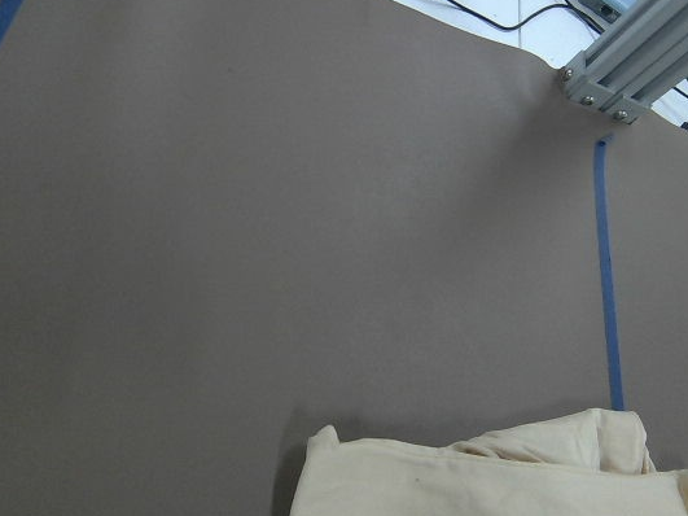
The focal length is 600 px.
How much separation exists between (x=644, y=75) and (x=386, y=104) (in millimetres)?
198

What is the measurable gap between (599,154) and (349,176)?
218mm

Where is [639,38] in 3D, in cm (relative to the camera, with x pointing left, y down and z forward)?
(-20.3, -15.1, 41.2)

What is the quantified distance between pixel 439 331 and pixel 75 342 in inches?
7.47

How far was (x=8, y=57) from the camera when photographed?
31.4cm

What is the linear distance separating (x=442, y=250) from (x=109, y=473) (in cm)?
21.8

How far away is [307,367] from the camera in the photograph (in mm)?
307

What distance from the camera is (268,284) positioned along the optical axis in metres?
0.317

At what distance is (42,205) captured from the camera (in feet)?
0.952

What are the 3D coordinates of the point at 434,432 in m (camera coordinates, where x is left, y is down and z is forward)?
(-0.049, 0.093, 0.321)

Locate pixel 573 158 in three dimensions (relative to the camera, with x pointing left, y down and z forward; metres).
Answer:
(-0.171, -0.074, 0.448)

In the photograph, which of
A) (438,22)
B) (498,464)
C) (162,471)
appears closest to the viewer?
(162,471)

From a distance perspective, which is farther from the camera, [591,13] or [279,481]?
[591,13]

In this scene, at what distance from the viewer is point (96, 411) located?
26.3 centimetres

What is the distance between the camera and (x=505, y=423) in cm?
33.9

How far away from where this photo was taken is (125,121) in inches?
12.77

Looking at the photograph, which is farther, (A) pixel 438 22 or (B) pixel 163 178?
(A) pixel 438 22

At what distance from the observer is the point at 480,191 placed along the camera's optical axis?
1.313ft

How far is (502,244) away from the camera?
389mm

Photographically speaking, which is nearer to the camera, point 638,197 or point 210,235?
point 210,235

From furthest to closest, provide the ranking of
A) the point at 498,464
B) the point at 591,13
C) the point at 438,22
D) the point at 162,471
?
the point at 591,13 > the point at 438,22 > the point at 498,464 > the point at 162,471

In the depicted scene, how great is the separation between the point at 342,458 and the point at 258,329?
0.247 ft

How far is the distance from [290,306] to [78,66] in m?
0.172
